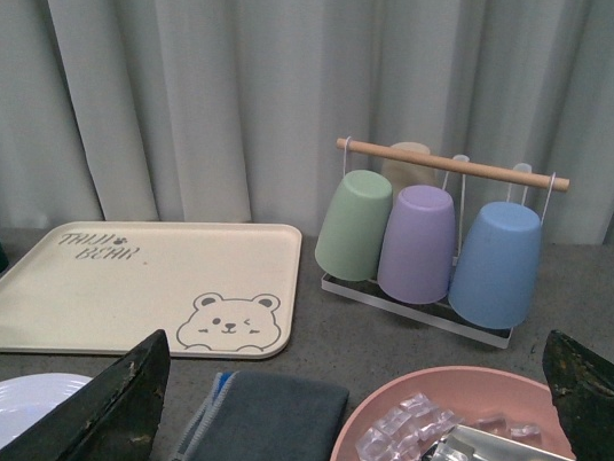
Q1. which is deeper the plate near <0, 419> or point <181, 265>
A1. point <181, 265>

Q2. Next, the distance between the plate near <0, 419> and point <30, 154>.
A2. ~39.5 centimeters

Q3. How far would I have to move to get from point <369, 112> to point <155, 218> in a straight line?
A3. ~36.6 centimeters

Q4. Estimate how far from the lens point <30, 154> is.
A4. ~64.8 centimeters

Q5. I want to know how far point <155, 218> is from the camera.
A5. ~71.9 centimeters

